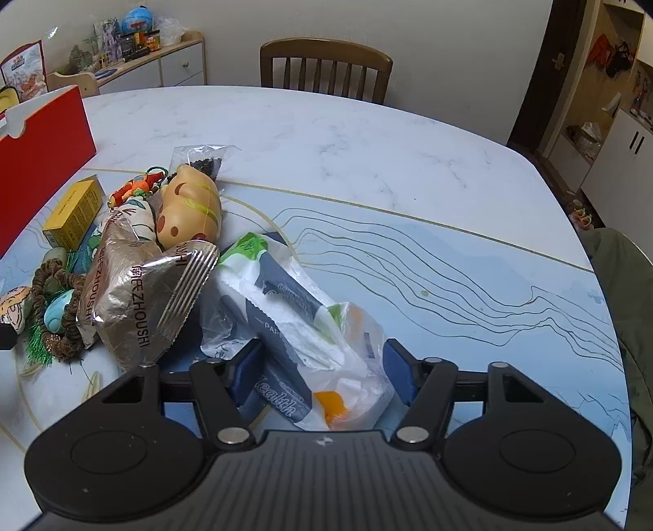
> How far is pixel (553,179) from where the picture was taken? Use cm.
198.2 centimetres
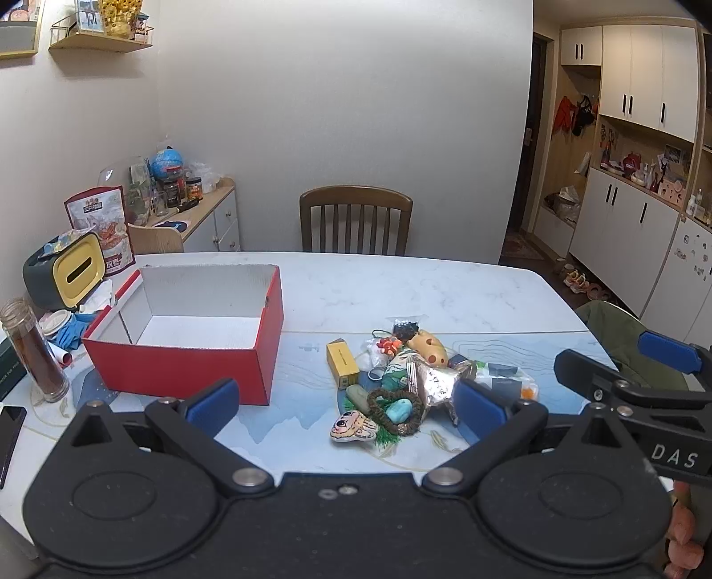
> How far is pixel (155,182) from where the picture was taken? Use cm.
107.2 centimetres
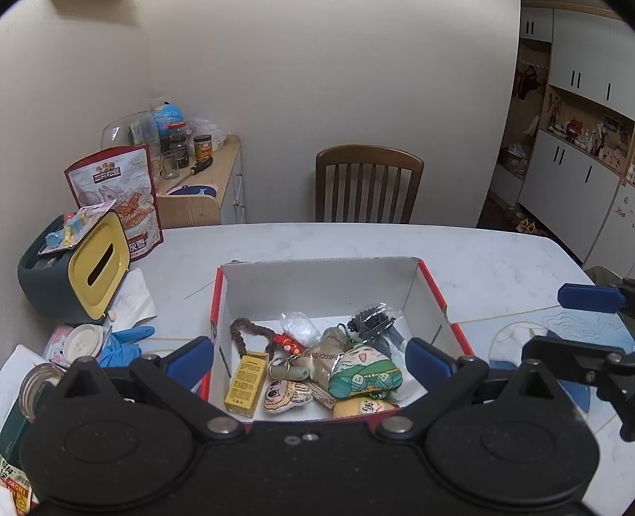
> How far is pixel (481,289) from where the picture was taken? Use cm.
51.5 centimetres
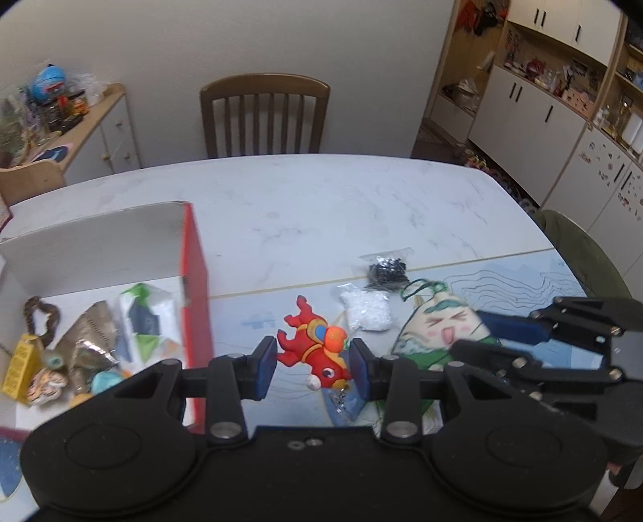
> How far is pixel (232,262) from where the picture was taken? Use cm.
36.3 centimetres
